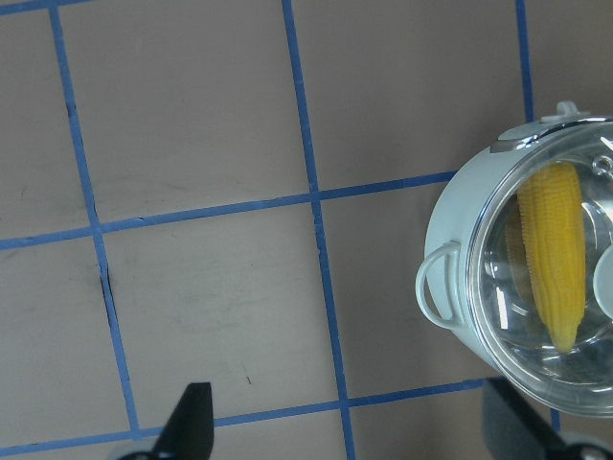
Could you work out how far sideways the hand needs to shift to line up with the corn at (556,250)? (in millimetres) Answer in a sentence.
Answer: Taken left-right from the claw, the corn at (556,250) is located 210 mm right.
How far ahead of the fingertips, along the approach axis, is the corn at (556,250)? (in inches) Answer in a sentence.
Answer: For the fingertips to be even with the corn at (556,250), the arm must advance 9.4 in.
